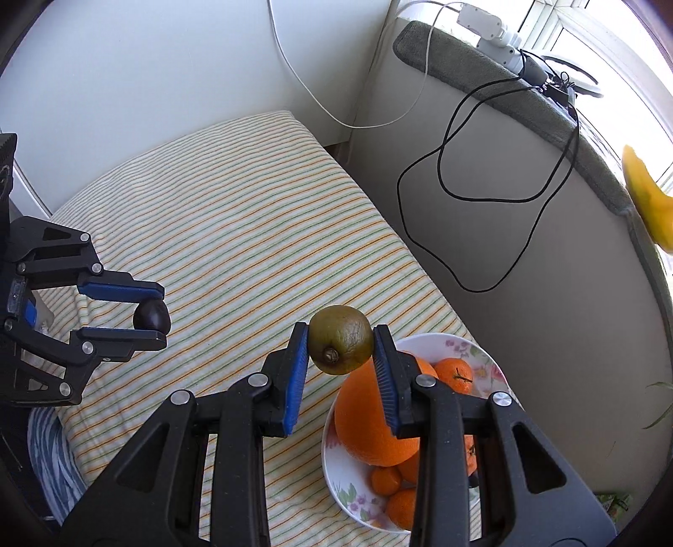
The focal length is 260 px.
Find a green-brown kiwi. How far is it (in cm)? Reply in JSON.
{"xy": [341, 345], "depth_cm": 10.8}
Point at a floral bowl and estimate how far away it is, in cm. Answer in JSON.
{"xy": [484, 354], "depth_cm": 19.6}
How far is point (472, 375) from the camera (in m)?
0.178
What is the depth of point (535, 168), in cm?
24.5
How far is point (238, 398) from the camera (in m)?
0.068
